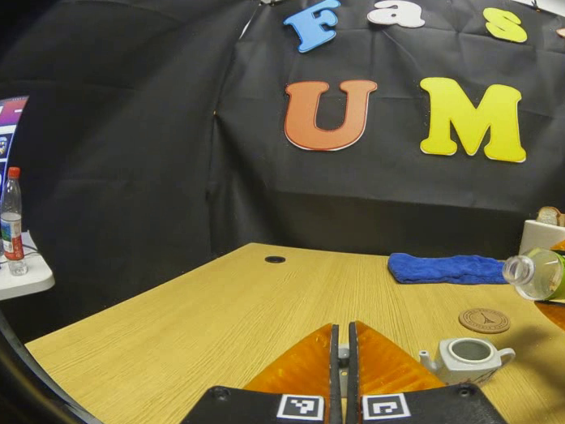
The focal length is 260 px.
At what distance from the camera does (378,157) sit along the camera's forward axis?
0.736 m

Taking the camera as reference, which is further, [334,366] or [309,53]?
[309,53]

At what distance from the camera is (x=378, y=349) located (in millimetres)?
102

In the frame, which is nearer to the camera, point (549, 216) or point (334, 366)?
point (334, 366)

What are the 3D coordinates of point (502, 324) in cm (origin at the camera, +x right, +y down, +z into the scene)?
(32.3, 20.0, 25.0)

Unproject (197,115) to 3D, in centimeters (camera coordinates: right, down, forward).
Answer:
(-32.9, -39.3, 86.0)

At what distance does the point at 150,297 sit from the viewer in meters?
0.393

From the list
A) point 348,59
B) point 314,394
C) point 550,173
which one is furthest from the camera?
point 348,59

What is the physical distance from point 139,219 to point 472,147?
1052mm

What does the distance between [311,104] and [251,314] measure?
777 mm

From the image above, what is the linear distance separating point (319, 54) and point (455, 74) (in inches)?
20.64

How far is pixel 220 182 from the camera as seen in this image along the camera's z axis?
36.56 inches

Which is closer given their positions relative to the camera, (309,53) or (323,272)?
(323,272)

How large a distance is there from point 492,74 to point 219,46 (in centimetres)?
105.4

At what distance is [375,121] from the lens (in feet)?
2.446

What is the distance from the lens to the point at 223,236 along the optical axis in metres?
0.945

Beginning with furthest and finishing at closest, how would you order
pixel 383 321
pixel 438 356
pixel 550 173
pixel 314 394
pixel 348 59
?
pixel 348 59, pixel 550 173, pixel 383 321, pixel 438 356, pixel 314 394

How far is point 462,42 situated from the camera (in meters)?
0.578

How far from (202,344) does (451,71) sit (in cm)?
103.4

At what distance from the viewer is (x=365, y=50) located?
2.507ft

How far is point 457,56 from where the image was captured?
1.955 feet

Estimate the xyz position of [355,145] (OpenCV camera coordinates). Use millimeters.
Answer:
(223, -241, 769)

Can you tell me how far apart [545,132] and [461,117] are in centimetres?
30.8
